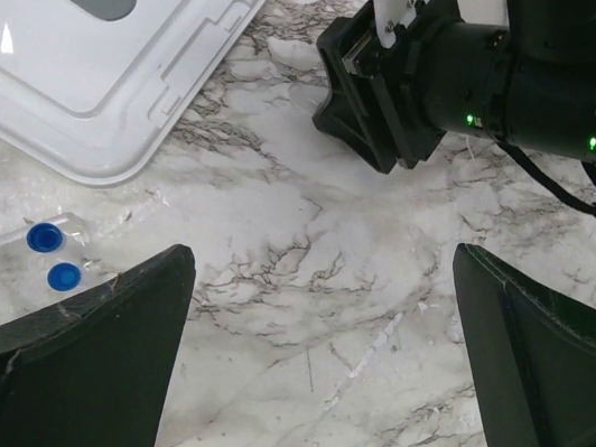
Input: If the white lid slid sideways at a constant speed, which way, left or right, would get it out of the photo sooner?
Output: left
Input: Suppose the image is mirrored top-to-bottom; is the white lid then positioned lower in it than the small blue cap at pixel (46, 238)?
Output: yes
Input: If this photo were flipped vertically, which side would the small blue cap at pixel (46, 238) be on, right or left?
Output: left
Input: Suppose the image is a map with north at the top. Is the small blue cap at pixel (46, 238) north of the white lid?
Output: no
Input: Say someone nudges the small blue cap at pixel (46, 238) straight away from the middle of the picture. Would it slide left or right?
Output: left
